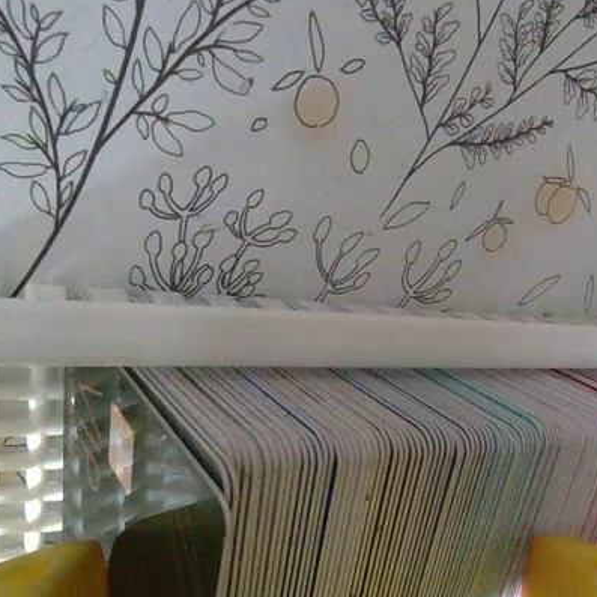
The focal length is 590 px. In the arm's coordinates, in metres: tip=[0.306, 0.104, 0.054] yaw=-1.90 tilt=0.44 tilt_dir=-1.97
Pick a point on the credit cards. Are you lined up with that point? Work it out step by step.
Credit cards: at (426, 540)
Where the gripper would land: (317, 567)
Offset right in the picture ≈ 0.010 m
Offset up in the picture ≈ 0.014 m
Picture right, in the arm's axes = (cos(yaw), sin(yaw)) = (cos(-1.90), sin(-1.90)) = (-0.323, -0.946)
Picture up, in the arm's axes = (-sin(yaw), cos(yaw)) = (0.946, -0.323)
Move = offset right × picture right + offset up × picture up = 0.010 × (-0.323, -0.946) + 0.014 × (0.946, -0.323) = (0.010, -0.014) m
Goal = tip + move = (0.306, 0.104) + (0.010, -0.014) = (0.316, 0.090) m
Distance to move = √(0.010² + (-0.014)²) = 0.017 m
Lined up (within 0.02 m)? 0.017 < 0.02, so yes
